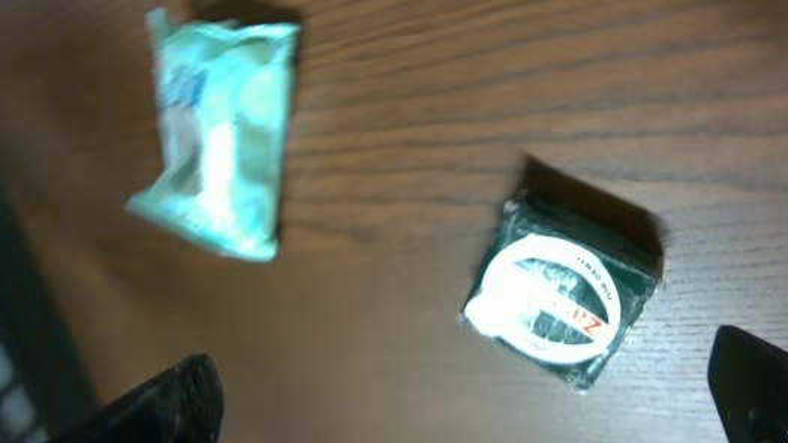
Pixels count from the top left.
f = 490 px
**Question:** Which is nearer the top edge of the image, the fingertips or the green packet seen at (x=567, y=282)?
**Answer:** The green packet seen at (x=567, y=282)

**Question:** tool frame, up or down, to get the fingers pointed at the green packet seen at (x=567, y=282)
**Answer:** down

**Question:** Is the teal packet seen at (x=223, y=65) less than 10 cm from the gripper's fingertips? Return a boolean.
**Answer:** False

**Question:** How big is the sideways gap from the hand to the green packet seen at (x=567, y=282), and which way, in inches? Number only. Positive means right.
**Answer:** +1.7

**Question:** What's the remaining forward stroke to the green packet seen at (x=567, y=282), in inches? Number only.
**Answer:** 3.4

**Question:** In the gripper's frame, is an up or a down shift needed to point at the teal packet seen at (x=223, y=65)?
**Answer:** up

